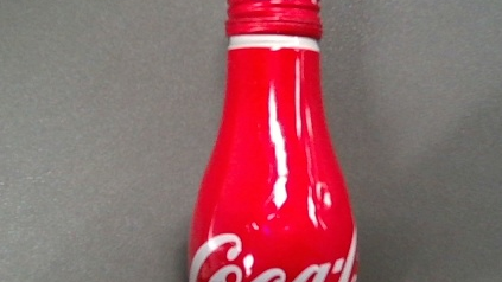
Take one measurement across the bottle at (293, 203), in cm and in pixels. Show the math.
Real span ≈ 4.4 cm
Edges: (197, 203), (350, 203)
Apparent span = 350 - 197 = 153 px
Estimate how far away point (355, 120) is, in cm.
16.4
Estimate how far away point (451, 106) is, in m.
0.163
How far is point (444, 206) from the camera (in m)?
0.167
